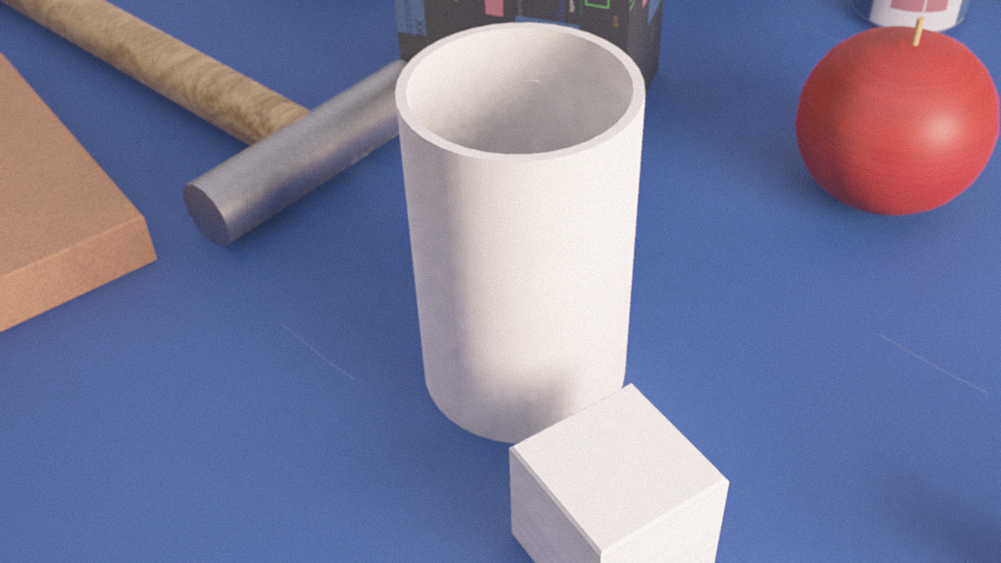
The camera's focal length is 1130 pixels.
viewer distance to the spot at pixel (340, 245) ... 0.432 m.
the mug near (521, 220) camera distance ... 0.296 m.
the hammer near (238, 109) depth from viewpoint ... 0.462 m.
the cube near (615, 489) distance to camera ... 0.294 m.
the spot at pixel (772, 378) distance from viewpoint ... 0.376 m.
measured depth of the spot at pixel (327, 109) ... 0.452 m.
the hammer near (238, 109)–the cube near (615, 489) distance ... 0.250 m.
